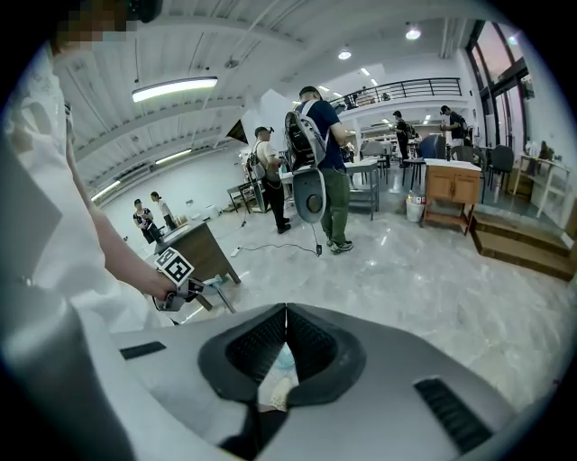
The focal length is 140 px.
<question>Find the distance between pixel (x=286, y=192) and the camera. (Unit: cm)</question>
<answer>Around 306.3cm.</answer>
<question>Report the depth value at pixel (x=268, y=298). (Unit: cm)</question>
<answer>Around 111.5cm.</answer>
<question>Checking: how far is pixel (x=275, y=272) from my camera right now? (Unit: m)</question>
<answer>Around 1.382m.</answer>
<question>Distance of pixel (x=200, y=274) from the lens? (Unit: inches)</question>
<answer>Around 42.2in.</answer>
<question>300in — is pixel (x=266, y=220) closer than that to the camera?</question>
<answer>Yes.</answer>
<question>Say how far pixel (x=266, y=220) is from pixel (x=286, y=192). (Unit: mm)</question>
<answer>Around 835mm.</answer>
